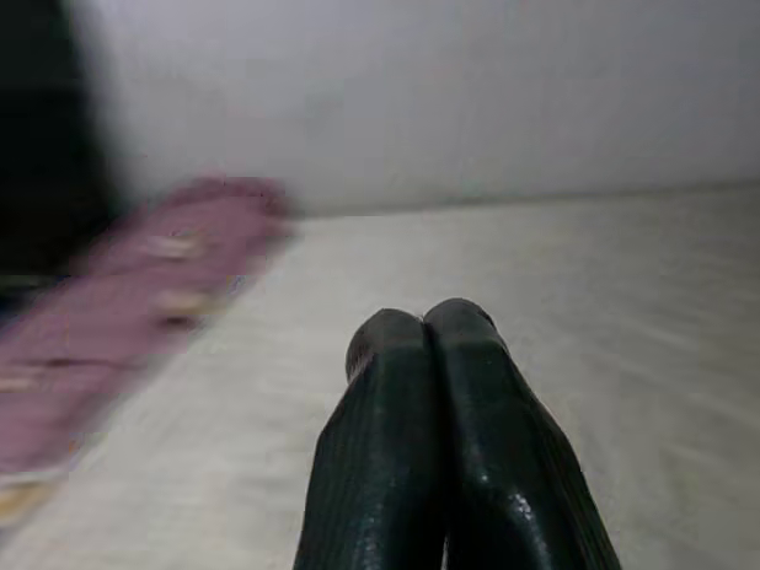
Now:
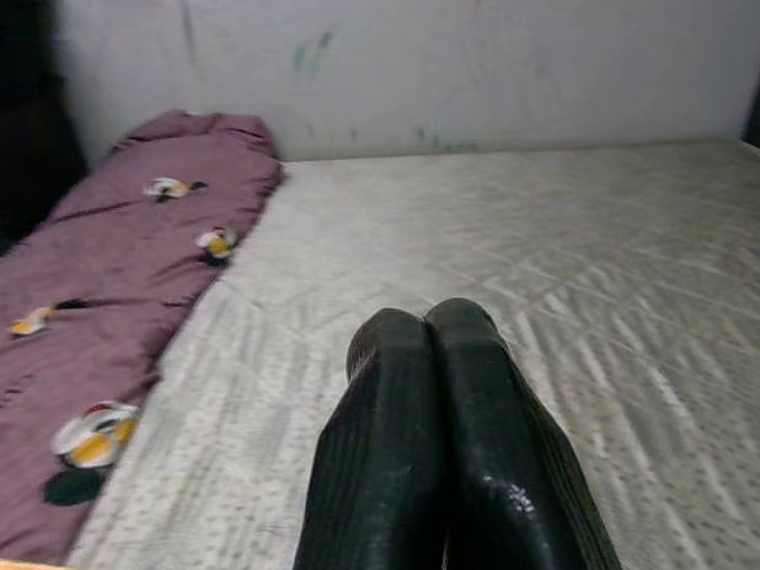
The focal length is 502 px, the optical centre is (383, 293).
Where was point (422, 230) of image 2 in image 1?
[393, 289]
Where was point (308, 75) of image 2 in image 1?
[313, 137]
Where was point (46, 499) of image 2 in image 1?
out of view
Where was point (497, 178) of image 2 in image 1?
[494, 231]
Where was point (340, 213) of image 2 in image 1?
[322, 271]
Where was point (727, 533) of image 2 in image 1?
out of view
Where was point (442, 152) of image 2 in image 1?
[449, 205]
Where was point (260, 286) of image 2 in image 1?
[217, 349]
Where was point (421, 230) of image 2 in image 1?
[392, 289]
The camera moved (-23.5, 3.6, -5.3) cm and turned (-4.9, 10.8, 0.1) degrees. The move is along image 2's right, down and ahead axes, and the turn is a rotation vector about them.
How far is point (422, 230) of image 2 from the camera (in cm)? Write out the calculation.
Match in image 1: (393, 289)
Lens distortion: small
Corrected for the turn = (393, 289) rotated by (4.9, -10.8, -0.1) degrees = (297, 246)
Shift in x = 297 - 422 = -125 px
Pixels from centre = 297 - 383 = -86 px
Depth = (focal length × move right - pixels from centre × move ahead) / shift = (502 × (-23.5) - (-86) × (-5.3)) / (-125) = (-11797 - 455.8) / (-125) = -12252.8 / (-125) = 98.0 cm
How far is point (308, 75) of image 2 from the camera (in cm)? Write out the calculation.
Match in image 1: (313, 137)
Lens distortion: small
Corrected for the turn = (313, 137) rotated by (4.9, -10.8, -0.1) degrees = (208, 80)
Shift in x = 208 - 308 = -100 px
Pixels from centre = 208 - 383 = -175 px
Depth = (focal length × move right - pixels from centre × move ahead) / shift = (502 × (-23.5) - (-175) × (-5.3)) / (-100) = (-11797 - 927.5) / (-100) = -12724.5 / (-100) = 127.2 cm
